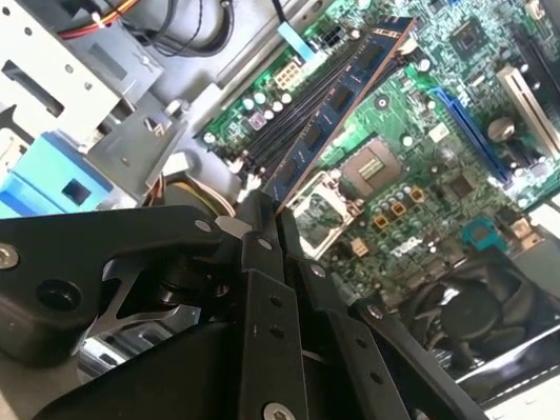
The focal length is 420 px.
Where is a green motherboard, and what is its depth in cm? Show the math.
Location: (468, 133)
Edge pixels: (320, 18), (538, 238)
Size in pixels = sqrt((538 - 320)^2 + (238 - 18)^2) = 310 px
True size ≈ 25.0 cm
Depth = focal length * true size / size in pixels = 420 * 25.0 / 310 = 33.9 cm
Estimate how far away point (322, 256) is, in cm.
38.9
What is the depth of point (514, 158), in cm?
33.5
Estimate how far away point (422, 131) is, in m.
0.333
